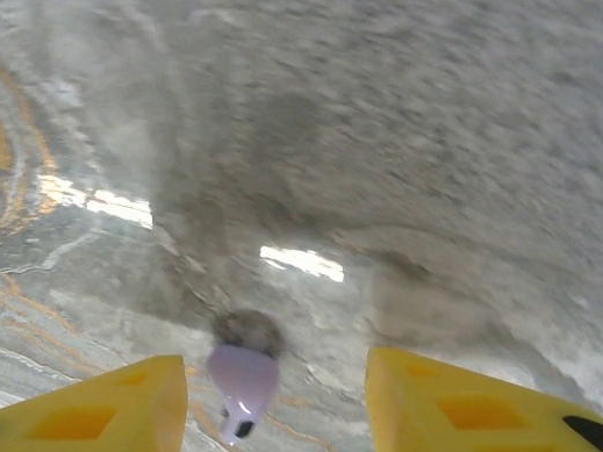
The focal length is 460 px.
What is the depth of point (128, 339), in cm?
10.7
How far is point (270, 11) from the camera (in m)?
0.072
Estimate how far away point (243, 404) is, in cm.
10.0
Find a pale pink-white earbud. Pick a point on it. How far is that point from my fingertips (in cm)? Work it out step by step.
Where the fingertips would meet: at (275, 372), depth ≈ 9.3 cm
Pale pink-white earbud: at (243, 373), depth ≈ 10.1 cm
Forward = object depth - fingertip depth = 10.1 - 9.3 = 0.8 cm
Right of the fingertips ≈ -0.7 cm
Down from the fingertips ≈ 0.3 cm
Straight-line distance = √(forward² + right² + down²) = √(0.8² + (-0.7)² + 0.3²) = 1.1 cm
